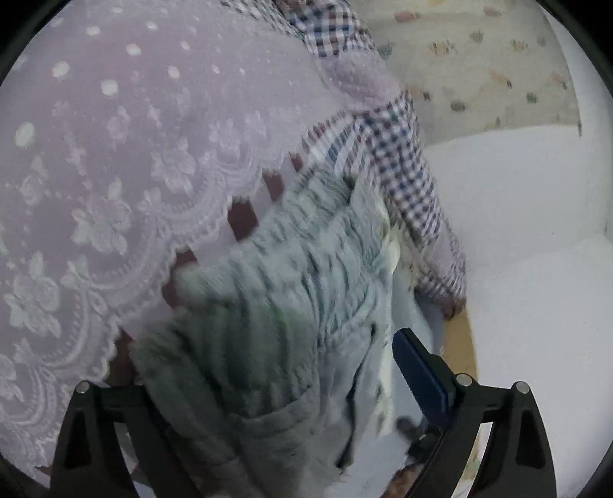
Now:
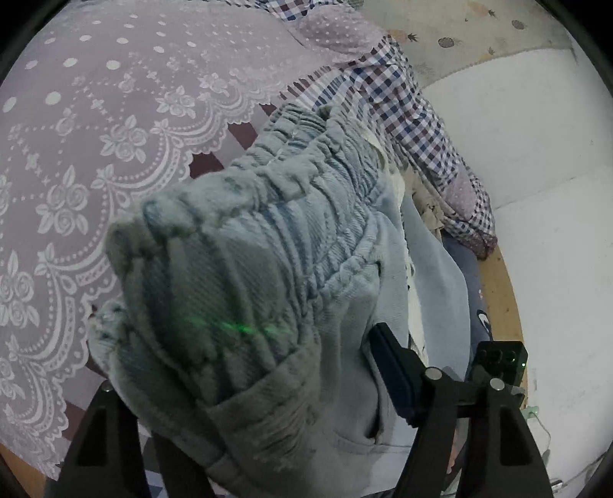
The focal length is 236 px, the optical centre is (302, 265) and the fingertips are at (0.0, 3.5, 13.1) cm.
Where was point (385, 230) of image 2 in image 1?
[380, 296]
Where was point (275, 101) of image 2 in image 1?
[300, 149]
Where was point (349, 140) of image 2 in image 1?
[366, 212]
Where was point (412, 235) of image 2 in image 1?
[396, 298]
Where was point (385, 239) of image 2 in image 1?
[379, 303]
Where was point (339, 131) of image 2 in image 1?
[360, 204]
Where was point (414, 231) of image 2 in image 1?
[398, 294]
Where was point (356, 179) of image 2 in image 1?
[365, 249]
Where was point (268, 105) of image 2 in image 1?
[295, 153]
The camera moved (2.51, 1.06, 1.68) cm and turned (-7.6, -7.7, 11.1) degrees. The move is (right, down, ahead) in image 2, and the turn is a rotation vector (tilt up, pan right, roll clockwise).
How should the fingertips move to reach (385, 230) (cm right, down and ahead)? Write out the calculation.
In image 1: (380, 296)
Lens distortion: small
Without the rotation = (380, 296) rotated by (7.6, 7.7, -11.1) degrees = (418, 246)
Parallax in x = 418 - 385 = 33 px
Pixels from centre = 418 - 302 = 116 px
Depth = (focal length × move right - pixels from centre × move ahead) / parallax = (236 × 2.51 - 116 × 1.68) / 33 = (592.36 - 194.88) / 33 = 397.48 / 33 = 12.0 cm
Right of the camera ≈ 4.5 cm
Down from the camera ≈ -1.9 cm
Offset = (right, down, depth) - fingertips = (4.5, -1.9, 12.0) - (0.0, 3.5, 13.1) = (4.5, -5.4, -1.1) cm
Would closing now pinch that exact spot? no
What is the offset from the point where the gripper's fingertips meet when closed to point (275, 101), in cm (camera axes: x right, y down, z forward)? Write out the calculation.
In image 1: (300, 149)
Lens distortion: too large to triangulate
Depth by eye ≈ 17.9 cm
Right of the camera ≈ -2.5 cm
Down from the camera ≈ -15.2 cm
Offset = (right, down, depth) - fingertips = (-2.5, -15.2, 17.9) - (0.0, 3.5, 13.1) = (-2.5, -18.7, 4.8) cm
Would closing now pinch that exact spot? no
